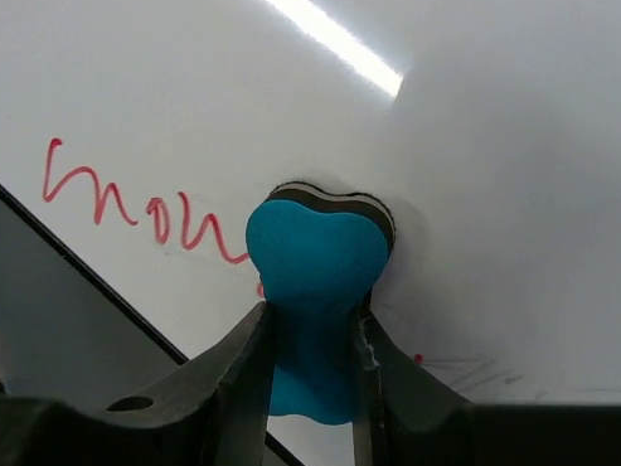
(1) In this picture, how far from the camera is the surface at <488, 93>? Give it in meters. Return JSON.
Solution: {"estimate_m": 0.125}
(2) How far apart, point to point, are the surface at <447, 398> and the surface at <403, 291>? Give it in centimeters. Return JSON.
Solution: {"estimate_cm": 7.5}
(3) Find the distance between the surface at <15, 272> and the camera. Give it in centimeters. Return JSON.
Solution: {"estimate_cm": 57.6}
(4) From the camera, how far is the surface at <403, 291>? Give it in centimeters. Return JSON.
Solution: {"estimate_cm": 15.3}
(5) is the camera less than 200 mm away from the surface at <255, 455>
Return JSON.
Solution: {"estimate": true}
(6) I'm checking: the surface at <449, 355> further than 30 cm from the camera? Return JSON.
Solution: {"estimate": false}
